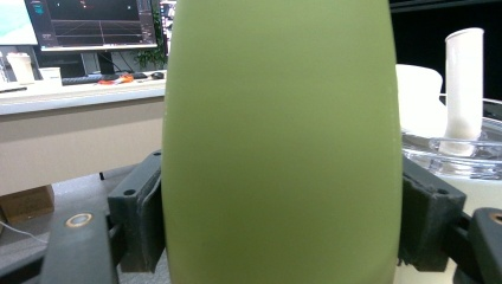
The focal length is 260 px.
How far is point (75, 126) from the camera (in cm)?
116.3
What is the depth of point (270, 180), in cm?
5.8
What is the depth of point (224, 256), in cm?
6.3
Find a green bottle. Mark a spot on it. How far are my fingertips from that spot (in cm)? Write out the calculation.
Where the fingertips would meet: pixel (272, 159), depth ≈ 11.4 cm
Green bottle: pixel (278, 147), depth ≈ 5.6 cm
Ahead = object depth − fingertip depth = 5.6 − 11.4 = -5.8 cm
Right of the fingertips ≈ -0.3 cm
Down from the fingertips ≈ -0.6 cm
Total distance = √(ahead² + right² + down²) = √((-5.8)² + (-0.3)² + (-0.6)²) = 5.8 cm
